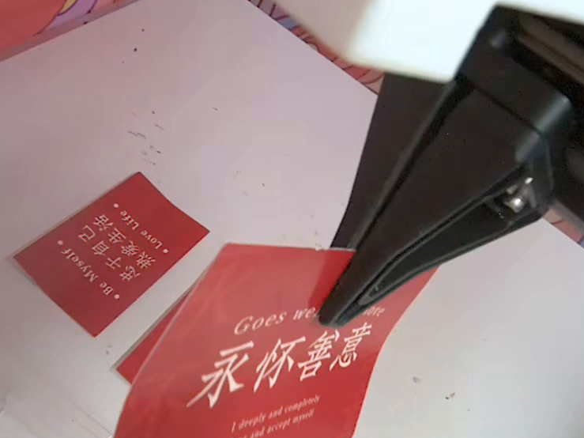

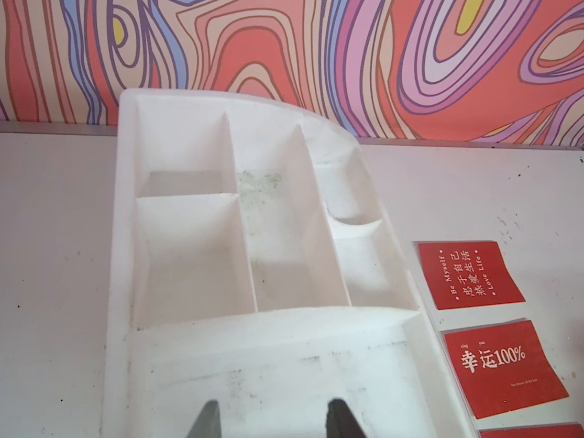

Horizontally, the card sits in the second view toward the right.
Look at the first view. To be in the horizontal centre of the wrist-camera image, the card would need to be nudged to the right.
